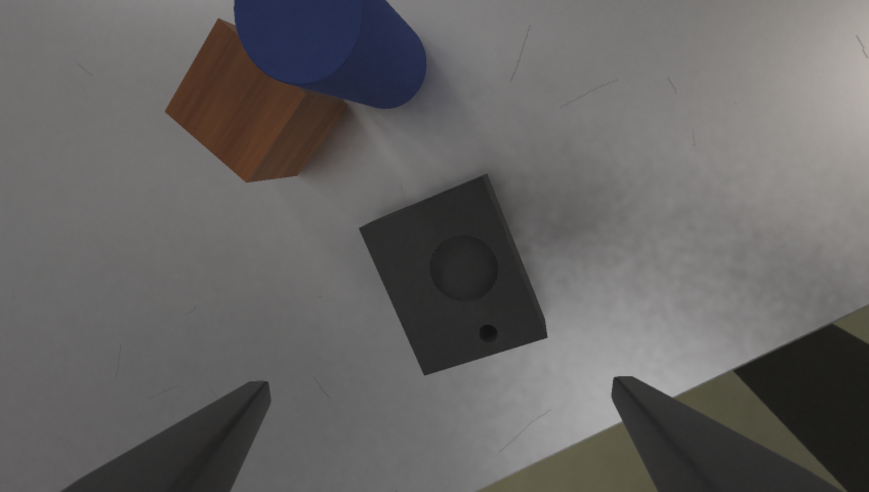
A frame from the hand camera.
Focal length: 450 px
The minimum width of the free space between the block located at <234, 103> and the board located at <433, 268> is 36 millimetres.
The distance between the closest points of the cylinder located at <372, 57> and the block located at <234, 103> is 5 millimetres.
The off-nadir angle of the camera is 16°.
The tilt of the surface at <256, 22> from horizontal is 0°.
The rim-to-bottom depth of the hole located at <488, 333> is 12 millimetres.
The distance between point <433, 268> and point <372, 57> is 79 millimetres.
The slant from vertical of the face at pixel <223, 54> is 90°.
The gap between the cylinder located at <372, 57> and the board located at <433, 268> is 36 millimetres.
